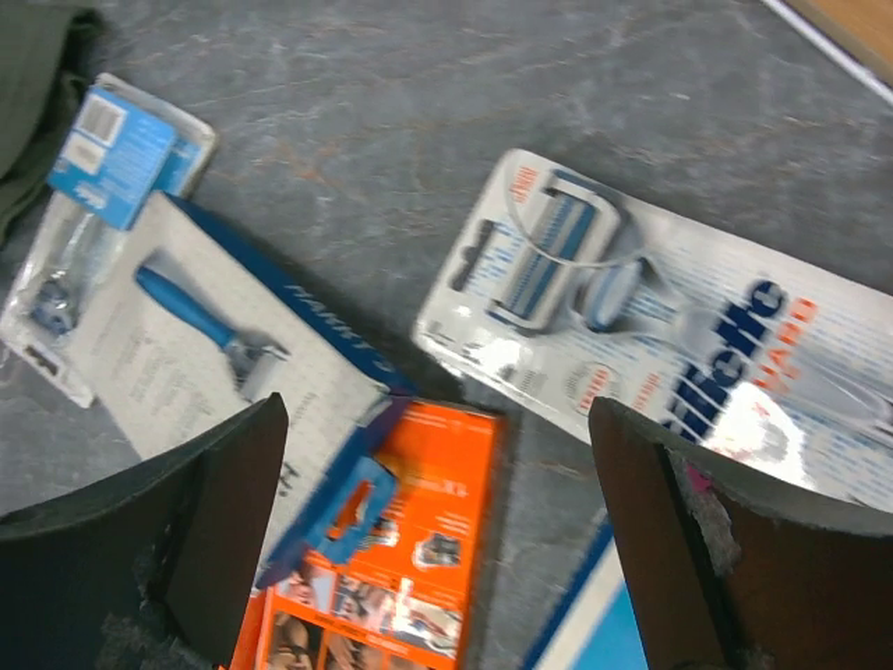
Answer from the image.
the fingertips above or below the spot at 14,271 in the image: below
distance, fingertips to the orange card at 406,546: 13 cm
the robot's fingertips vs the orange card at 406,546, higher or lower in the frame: higher
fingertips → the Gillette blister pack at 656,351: 12 cm
